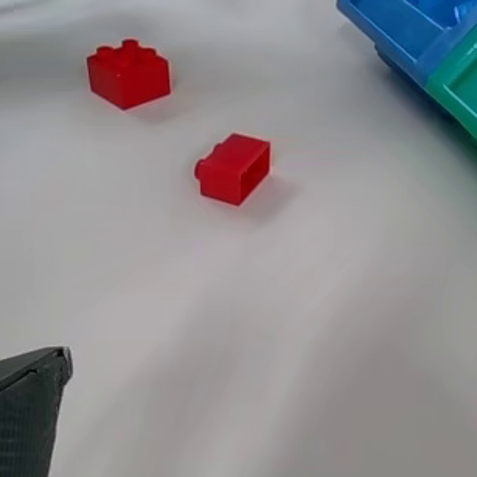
the red block at column 129, row 75 how wide
(Unit: centimetres) Digits only.
=> 3.0
How long is the red block at column 129, row 75? (Unit: centimetres) Digits only.
=> 4.3
Where along the depth axis is the red block at column 129, row 75, counting from the camera? (Unit: centimetres) Digits only.
=> 31.1
